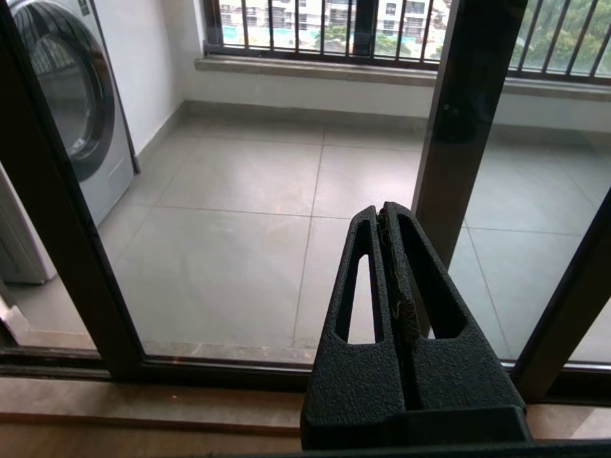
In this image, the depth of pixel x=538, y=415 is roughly 93.9 cm.
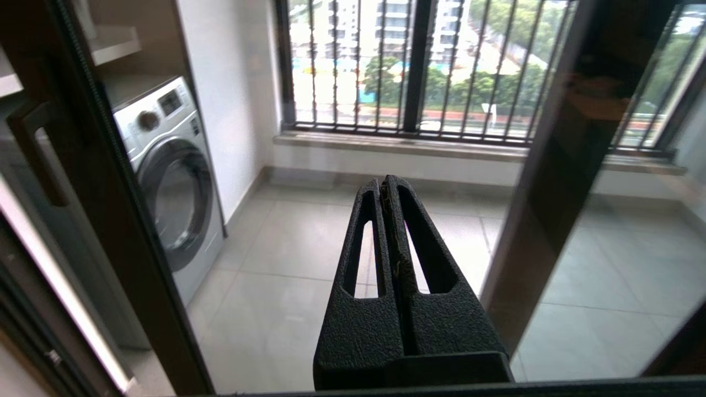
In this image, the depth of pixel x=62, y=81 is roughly 39.7 cm.
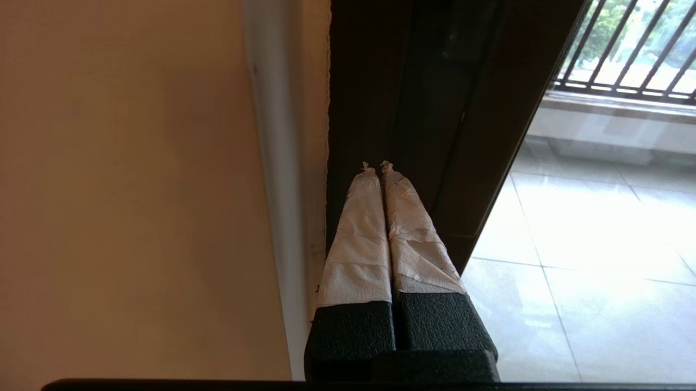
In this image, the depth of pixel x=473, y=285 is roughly 121.8 cm.
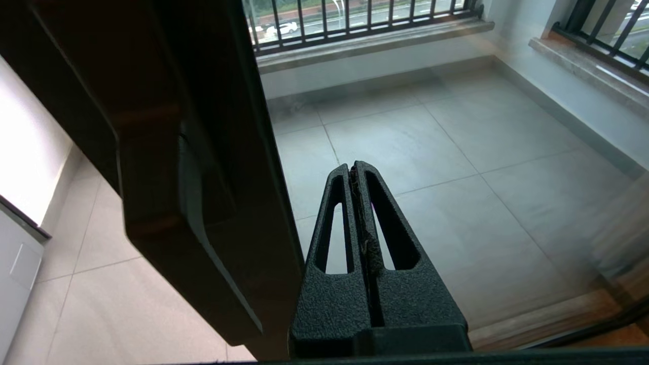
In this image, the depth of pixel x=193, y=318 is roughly 108.9 cm.
